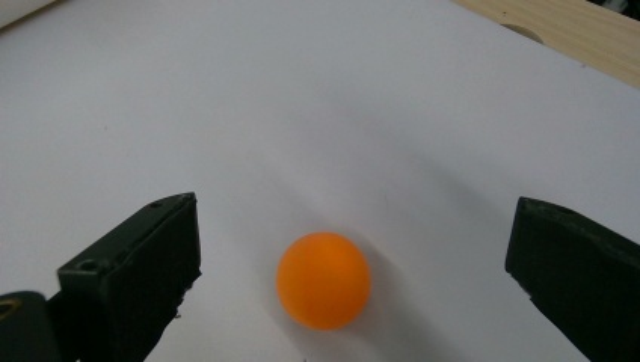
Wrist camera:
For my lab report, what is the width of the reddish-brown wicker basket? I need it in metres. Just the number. not found
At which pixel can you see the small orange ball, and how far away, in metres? 325,281, 0.123 metres
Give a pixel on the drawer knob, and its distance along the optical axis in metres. can't see any drawer knob
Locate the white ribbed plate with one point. not found
